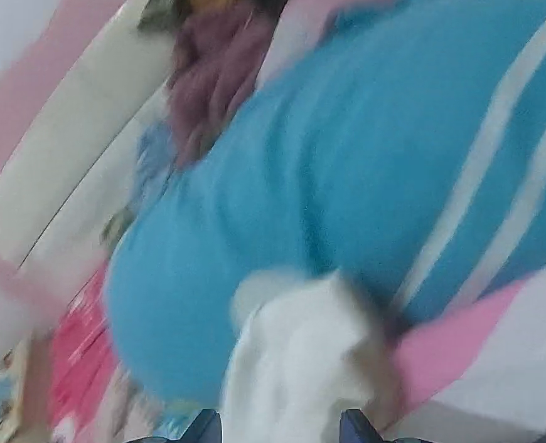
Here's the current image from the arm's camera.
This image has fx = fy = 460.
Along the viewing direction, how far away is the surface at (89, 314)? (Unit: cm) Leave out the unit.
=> 116.9
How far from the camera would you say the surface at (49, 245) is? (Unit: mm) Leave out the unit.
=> 1211
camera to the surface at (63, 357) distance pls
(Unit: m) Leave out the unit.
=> 1.188
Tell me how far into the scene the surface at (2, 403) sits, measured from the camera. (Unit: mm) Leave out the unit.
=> 1314
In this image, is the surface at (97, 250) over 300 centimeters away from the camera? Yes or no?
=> No.
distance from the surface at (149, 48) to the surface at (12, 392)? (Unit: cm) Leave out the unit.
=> 114.2
